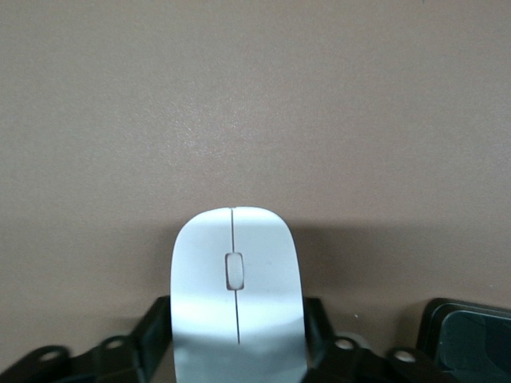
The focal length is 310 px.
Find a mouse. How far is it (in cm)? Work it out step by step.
Location: (236, 301)
Edge pixels: (171, 298), (301, 293)
Apparent span = √((301 - 171)² + (298 - 293)²) = 130 px
Physical span ≈ 5.7 cm
Depth = focal length · physical span / apparent span = 310 · 5.7 / 130 = 13.6 cm
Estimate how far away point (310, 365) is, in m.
0.131
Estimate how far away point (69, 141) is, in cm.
15.4
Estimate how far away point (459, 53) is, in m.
0.155
